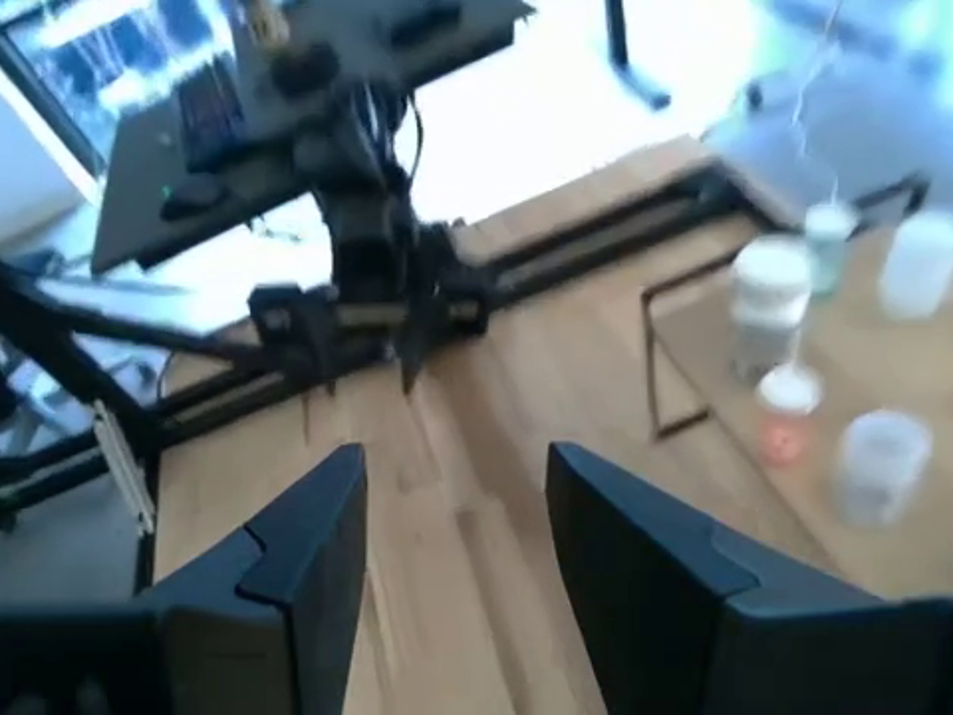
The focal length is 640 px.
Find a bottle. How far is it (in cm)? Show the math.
Pixel: (924, 255)
Endpoints: (901, 317), (941, 211)
Span in the image = √((941 − 901)² + (317 − 211)²) = 113 px
True span ≈ 6.5 cm
Depth = focal length × true span / span in the image = 640 × 6.5 / 113 = 36.8 cm
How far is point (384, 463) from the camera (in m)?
0.642
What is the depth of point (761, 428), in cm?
38.4
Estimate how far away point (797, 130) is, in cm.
199.8
